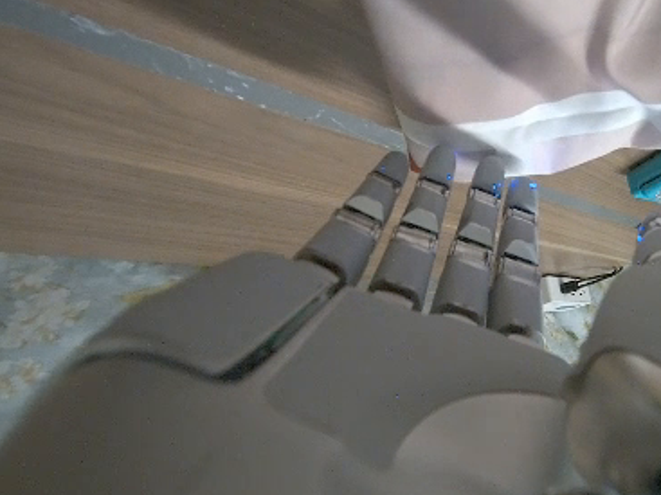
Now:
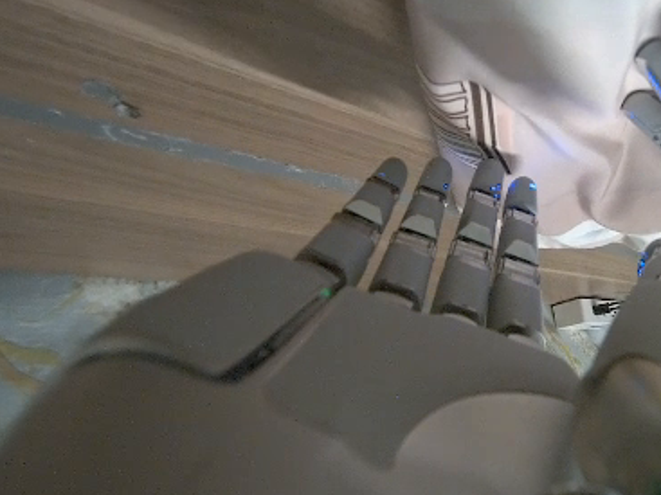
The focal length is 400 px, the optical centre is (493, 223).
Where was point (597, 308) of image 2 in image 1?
[564, 286]
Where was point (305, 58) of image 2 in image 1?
out of view
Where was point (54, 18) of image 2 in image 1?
out of view
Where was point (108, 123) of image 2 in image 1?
out of view
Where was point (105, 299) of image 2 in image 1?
out of view
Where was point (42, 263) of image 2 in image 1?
out of view
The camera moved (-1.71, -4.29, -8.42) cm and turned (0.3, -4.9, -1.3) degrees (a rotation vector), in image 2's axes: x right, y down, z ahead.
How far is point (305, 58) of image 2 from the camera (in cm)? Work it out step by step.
Same point in image 1: out of view, so can't triangulate
Depth by eye ~ 17.9 cm
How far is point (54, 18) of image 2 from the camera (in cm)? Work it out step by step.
Same point in image 1: out of view, so can't triangulate
Depth by eye ~ 14.9 cm
